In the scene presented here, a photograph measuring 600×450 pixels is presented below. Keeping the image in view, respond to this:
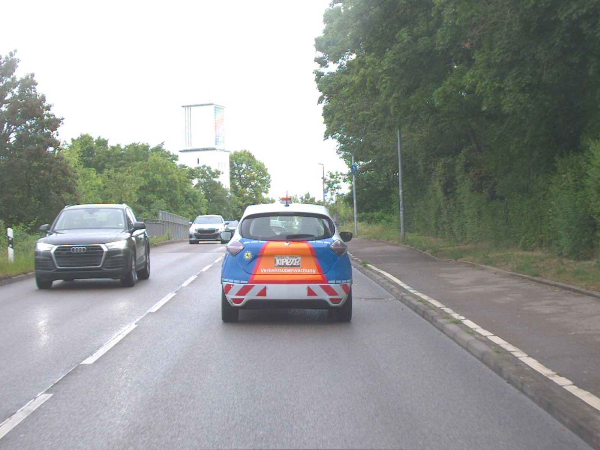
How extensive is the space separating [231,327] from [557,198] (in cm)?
1693

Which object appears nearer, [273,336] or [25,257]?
[273,336]

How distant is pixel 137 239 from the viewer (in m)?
25.3

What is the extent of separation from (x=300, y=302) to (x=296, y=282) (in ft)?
0.80

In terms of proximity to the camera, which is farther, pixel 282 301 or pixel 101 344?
pixel 282 301

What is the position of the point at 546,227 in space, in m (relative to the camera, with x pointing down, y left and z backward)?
(0.06, -6.07, -31.63)

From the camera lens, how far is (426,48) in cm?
3437

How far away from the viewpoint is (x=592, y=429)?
829 cm

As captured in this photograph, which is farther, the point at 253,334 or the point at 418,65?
the point at 418,65

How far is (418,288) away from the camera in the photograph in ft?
72.4

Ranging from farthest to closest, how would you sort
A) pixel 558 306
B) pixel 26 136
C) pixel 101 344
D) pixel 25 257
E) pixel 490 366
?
pixel 26 136 → pixel 25 257 → pixel 558 306 → pixel 101 344 → pixel 490 366

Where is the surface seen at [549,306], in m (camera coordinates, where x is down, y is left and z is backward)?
(1.08, -3.33, -17.19)

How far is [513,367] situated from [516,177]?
84.1ft

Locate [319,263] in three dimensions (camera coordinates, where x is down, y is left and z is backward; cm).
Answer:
(47, -24, -1577)

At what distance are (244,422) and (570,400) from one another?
2.38 meters

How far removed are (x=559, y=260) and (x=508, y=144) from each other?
12.7 meters

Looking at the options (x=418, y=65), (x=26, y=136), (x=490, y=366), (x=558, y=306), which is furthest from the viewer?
(x=26, y=136)

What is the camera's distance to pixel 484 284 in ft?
73.7

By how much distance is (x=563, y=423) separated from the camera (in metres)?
8.88

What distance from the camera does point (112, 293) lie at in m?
22.5

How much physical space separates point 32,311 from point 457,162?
2727cm

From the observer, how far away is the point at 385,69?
33.7 meters

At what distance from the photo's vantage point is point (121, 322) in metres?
16.6
